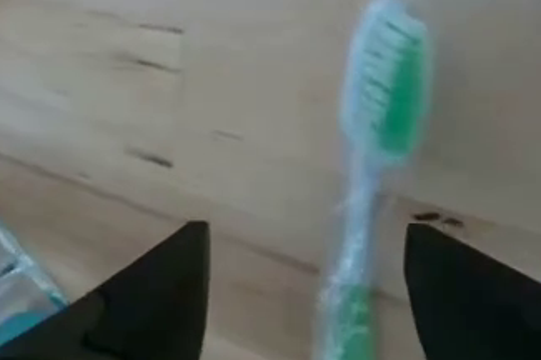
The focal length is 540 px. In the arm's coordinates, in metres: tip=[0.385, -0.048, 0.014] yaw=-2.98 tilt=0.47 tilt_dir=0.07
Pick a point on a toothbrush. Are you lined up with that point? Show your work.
Toothbrush: pixel (392, 60)
Where the gripper would land: (345, 205)
Error right in the picture ≈ 0.009 m
Error up in the picture ≈ 0.035 m
Picture right, in the arm's axes = (cos(yaw), sin(yaw)) = (cos(-2.98), sin(-2.98)) = (-0.987, -0.161)
Picture up, in the arm's axes = (-sin(yaw), cos(yaw)) = (0.161, -0.987)
Move = error right × picture right + error up × picture up = 0.009 × (-0.987, -0.161) + 0.035 × (0.161, -0.987) = (-0.003, -0.036) m
Goal = tip + move = (0.385, -0.048) + (-0.003, -0.036) = (0.382, -0.084) m
Length of the move = √((-0.003)² + (-0.036)²) = 0.036 m
Lined up (within 0.02 m)? 0.036 ≥ 0.02, so no
